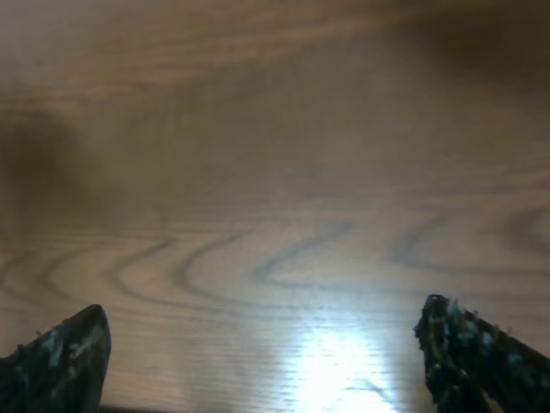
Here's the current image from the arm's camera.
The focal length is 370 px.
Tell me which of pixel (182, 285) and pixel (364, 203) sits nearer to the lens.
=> Going with pixel (364, 203).
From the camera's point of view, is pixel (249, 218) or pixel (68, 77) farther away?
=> Pixel (68, 77) is further.
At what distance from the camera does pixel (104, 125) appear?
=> 444 millimeters.
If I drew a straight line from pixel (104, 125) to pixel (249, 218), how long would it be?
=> Straight line: 220 millimeters.
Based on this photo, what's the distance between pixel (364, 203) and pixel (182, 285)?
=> I'd say 217 millimeters.
